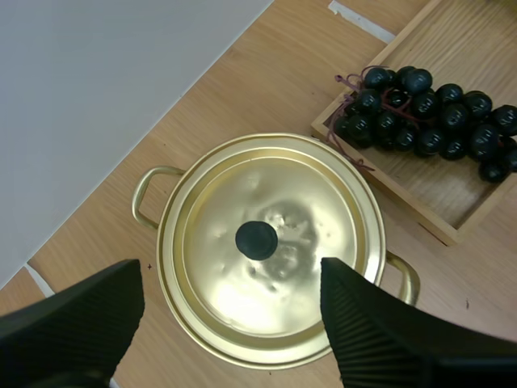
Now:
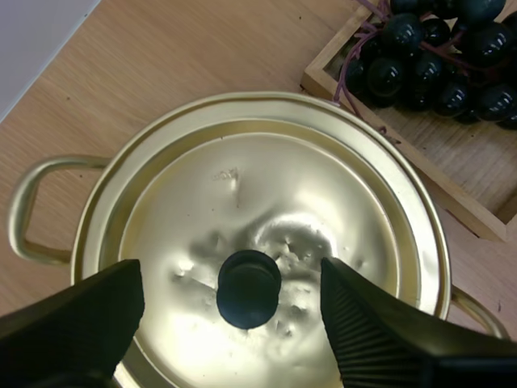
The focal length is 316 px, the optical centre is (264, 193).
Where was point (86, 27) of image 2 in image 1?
[180, 103]
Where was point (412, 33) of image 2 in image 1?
[373, 100]
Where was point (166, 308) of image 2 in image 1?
[208, 259]
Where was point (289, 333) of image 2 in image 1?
[280, 276]
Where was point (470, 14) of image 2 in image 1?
[410, 88]
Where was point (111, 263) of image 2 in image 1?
[181, 228]
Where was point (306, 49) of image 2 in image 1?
[316, 113]
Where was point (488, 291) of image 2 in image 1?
[457, 290]
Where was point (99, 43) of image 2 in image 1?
[187, 111]
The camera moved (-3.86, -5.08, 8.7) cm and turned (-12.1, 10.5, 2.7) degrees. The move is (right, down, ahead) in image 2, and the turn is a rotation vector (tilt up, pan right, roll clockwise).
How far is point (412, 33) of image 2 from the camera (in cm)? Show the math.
Same point in image 1: (373, 100)
Lens distortion: small
Corrected for the turn = (373, 100) rotated by (12.1, -10.5, -2.7) degrees = (312, 24)
Shift in x = 312 - 412 = -100 px
Pixels from centre = 312 - 264 = 48 px
Depth = (focal length · move right - pixels from centre · move ahead) / shift = (316 · (-3.86) - 48 · 8.7) / (-100) = (-1219.76 - 417.6) / (-100) = -1637.36 / (-100) = 16.4 cm
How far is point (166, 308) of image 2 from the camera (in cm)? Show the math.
Same point in image 1: (208, 259)
Lens distortion: small
Corrected for the turn = (208, 259) rotated by (12.1, -10.5, -2.7) degrees = (149, 197)
Shift in y = 197 - 308 = -111 px
Pixels from centre = 197 - 193 = 4 px
Depth = (focal length · move down - pixels from centre · move ahead) / shift = (316 · (-5.08) - 4 · 8.7) / (-111) = (-1605.28 - 34.8) / (-111) = -1640.08 / (-111) = 14.8 cm
